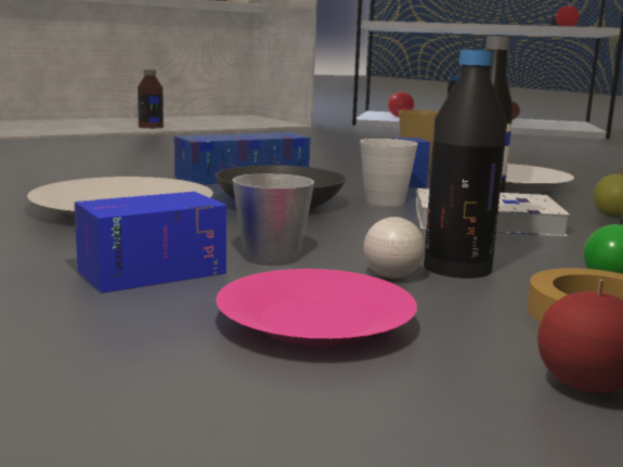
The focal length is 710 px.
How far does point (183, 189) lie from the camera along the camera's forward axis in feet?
3.147

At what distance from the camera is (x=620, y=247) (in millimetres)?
637

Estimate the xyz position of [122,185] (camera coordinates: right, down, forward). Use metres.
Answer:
(-0.260, -0.066, 0.977)

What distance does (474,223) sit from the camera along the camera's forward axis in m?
0.657

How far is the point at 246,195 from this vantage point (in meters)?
0.668

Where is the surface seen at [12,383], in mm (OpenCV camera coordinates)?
(-184, 92, 436)

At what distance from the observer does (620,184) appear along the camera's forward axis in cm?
92.6

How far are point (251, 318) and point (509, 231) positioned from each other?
43.1 cm

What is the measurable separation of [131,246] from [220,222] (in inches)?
3.32

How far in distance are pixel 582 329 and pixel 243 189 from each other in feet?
1.141

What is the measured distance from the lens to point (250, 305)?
0.557 meters

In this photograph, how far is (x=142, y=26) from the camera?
190.8cm

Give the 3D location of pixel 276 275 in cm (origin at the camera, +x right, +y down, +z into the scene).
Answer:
(-3.0, 3.6, 60.5)

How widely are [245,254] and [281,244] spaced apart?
0.138 feet

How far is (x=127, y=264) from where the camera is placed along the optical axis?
603mm

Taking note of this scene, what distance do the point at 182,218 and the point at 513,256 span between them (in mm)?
354

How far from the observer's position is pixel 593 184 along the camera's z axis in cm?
119.8
